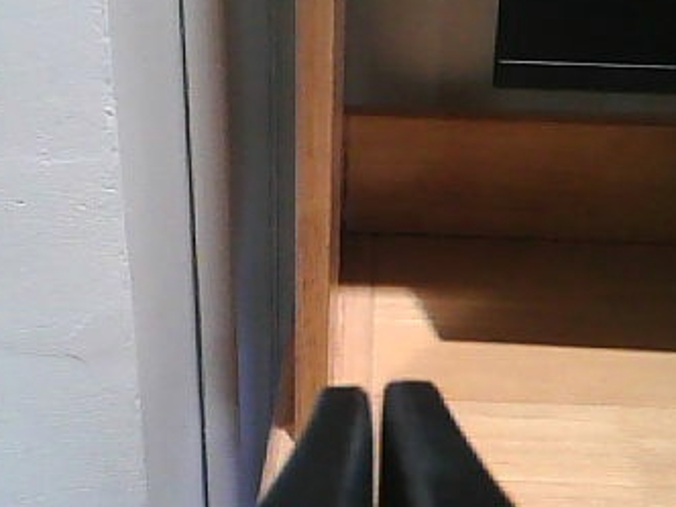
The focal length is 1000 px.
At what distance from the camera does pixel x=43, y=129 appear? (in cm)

38.1 centimeters

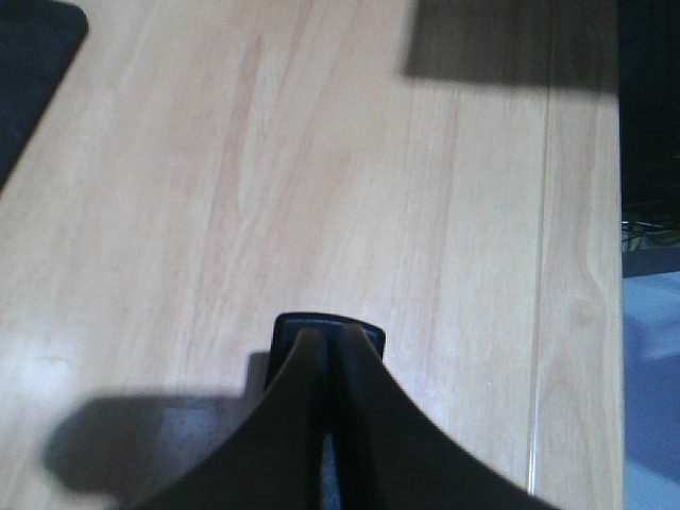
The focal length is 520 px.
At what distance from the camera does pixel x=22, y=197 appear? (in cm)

25.2 centimeters

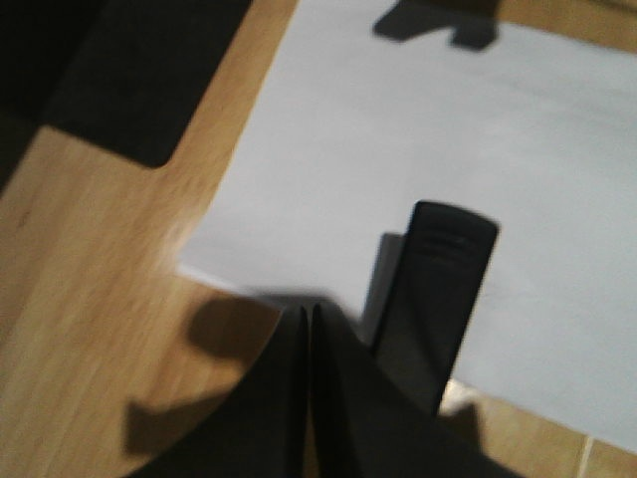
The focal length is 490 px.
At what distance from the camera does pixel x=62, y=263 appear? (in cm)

25.9 centimeters

